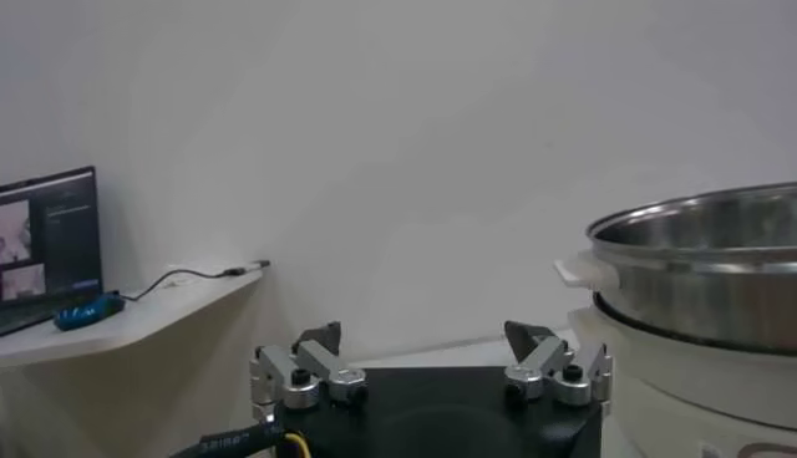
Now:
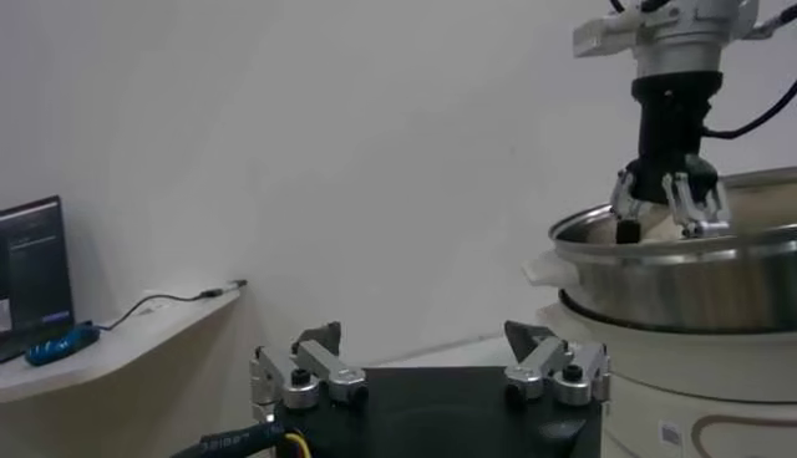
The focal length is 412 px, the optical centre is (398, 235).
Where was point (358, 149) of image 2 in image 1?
[388, 135]
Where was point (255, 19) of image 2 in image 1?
out of view
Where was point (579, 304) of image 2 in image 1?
[616, 309]
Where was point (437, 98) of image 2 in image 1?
[474, 87]
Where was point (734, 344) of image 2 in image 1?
[795, 366]
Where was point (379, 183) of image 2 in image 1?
[408, 171]
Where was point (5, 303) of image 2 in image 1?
[40, 267]
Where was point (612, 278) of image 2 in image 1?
[655, 284]
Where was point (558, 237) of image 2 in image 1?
[596, 236]
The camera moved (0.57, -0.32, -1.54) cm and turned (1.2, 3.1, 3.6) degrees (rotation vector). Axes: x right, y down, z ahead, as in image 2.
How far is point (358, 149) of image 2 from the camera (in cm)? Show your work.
Same point in image 1: (388, 135)
Lens distortion: small
Without the rotation = (388, 135) rotated by (-1.2, -3.1, -3.6) degrees = (360, 145)
Shift in y = 145 − 149 = -4 px, too small to triangulate
Estimated depth ≈ 73.9 cm
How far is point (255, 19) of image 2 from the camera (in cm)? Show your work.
Same point in image 1: out of view, so can't triangulate
Estimated depth ≈ 72.2 cm
